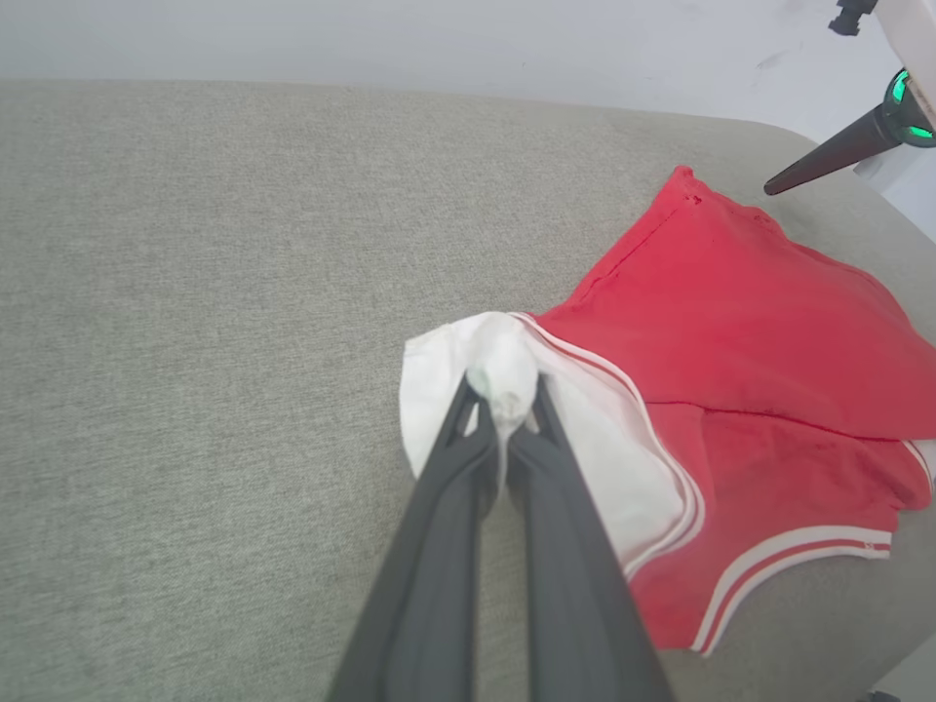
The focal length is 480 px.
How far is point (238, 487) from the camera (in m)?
0.18
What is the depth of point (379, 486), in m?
0.20
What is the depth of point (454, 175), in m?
0.34
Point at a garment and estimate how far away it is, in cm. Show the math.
Position in the image: (805, 401)
Edge pixels: (633, 226), (875, 558)
Apparent size = √((875 − 633)² + (558 − 226)²) = 411 px
Physical size ≈ 25.1 cm
Depth = focal length × physical size ÷ apparent size = 480 × 25.1 ÷ 411 = 29.3 cm
